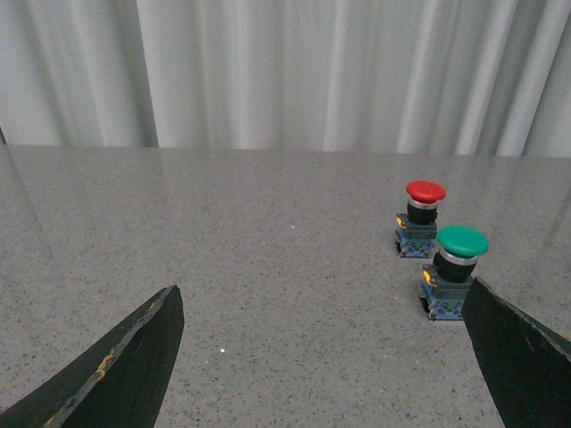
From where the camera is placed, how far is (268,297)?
32.3 cm

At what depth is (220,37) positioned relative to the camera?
60.5 cm

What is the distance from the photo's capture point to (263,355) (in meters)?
0.27

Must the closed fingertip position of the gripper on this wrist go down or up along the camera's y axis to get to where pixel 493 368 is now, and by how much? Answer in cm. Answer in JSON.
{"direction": "down", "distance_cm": 1.9}

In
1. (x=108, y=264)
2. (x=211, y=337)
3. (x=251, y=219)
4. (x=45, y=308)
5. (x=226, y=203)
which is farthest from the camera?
(x=226, y=203)

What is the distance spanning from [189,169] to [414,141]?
0.41 meters

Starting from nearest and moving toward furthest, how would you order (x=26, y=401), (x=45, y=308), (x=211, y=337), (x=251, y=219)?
1. (x=26, y=401)
2. (x=211, y=337)
3. (x=45, y=308)
4. (x=251, y=219)

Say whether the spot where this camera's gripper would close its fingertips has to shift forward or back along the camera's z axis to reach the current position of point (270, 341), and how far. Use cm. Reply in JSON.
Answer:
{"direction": "forward", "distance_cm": 17.6}

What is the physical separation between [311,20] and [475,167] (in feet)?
1.24

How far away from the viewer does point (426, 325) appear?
296 mm

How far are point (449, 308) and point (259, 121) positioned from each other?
483 millimetres

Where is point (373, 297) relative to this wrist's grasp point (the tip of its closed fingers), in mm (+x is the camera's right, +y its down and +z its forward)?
(70, 53, 224)

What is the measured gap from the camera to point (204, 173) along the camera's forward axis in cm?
57.8

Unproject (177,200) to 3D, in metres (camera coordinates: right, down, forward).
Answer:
(-0.148, -0.026, 0.491)

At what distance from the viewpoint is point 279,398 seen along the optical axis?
237 millimetres

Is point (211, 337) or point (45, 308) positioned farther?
point (45, 308)

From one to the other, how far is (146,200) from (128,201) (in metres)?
0.02

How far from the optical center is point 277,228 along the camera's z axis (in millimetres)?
428

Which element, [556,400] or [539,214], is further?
[539,214]

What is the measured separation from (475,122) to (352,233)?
396 millimetres

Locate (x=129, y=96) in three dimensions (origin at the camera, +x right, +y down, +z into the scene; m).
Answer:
(-0.290, -0.228, 0.659)

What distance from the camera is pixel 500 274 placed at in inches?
14.14

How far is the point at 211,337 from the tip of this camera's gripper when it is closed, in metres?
0.21

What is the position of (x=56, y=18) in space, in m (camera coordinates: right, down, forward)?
(-0.385, -0.338, 0.594)

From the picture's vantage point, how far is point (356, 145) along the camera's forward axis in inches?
26.99

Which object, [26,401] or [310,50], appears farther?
[310,50]

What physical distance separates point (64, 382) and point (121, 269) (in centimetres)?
31.7
